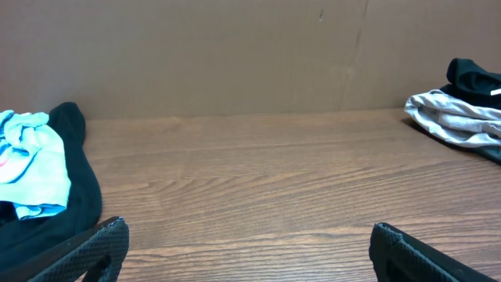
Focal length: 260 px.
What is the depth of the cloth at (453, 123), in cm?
50.2
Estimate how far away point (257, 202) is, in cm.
35.6
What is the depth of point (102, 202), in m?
0.35
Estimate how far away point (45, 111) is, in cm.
54.8
